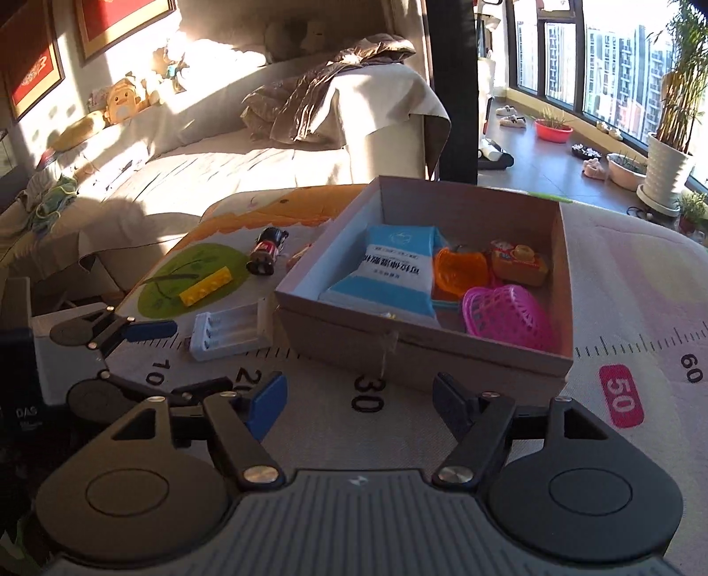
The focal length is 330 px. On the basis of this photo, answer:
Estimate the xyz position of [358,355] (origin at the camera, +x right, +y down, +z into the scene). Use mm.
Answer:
(0, 38, 227)

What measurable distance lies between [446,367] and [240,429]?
14.6cm

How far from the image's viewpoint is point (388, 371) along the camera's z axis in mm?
226

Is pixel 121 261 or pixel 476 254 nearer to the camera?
pixel 476 254

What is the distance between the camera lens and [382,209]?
35.1 centimetres

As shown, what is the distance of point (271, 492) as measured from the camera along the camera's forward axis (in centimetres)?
5.0

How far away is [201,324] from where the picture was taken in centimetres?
28.3

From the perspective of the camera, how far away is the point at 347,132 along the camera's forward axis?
2.701ft

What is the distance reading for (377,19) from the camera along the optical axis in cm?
105.4

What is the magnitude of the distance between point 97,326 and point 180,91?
5.017ft

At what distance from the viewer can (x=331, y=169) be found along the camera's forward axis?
2.938 ft

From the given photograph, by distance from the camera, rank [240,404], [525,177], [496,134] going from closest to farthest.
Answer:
[240,404] < [525,177] < [496,134]

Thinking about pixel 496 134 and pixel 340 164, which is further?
pixel 496 134

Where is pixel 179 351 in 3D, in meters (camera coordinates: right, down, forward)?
(-0.173, 0.049, 0.284)

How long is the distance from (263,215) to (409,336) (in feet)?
1.127

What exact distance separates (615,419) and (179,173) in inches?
49.78

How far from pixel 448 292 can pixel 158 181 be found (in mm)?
1153

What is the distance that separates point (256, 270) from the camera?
13.73 inches

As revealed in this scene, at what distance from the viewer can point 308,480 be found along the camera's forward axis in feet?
0.173

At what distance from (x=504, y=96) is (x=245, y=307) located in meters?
4.077

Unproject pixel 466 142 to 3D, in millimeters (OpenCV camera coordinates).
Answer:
(505, -736, 1360)

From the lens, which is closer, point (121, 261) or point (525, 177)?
point (121, 261)

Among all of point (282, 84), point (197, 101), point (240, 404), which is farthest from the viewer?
point (197, 101)
